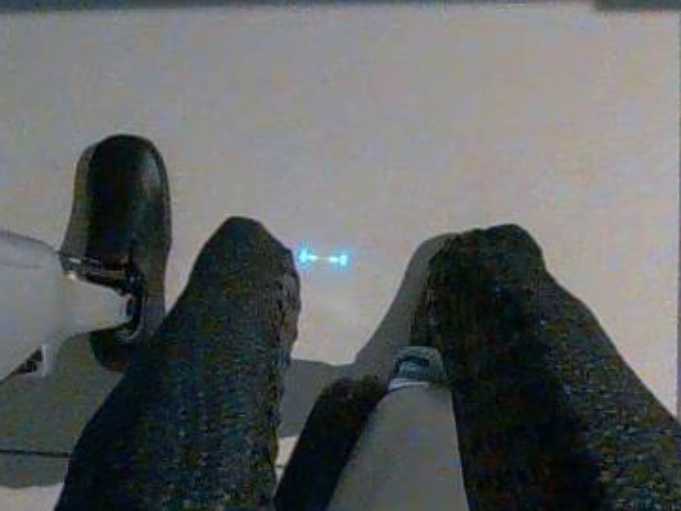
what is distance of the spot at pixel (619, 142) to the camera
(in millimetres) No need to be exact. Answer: 590
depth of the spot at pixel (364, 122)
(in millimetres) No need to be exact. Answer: 603
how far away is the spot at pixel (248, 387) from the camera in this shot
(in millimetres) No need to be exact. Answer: 69
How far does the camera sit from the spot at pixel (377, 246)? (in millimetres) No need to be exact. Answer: 607
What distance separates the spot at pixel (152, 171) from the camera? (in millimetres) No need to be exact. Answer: 581
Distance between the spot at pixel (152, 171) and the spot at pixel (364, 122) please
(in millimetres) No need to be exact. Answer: 172
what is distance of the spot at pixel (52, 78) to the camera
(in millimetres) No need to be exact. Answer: 620
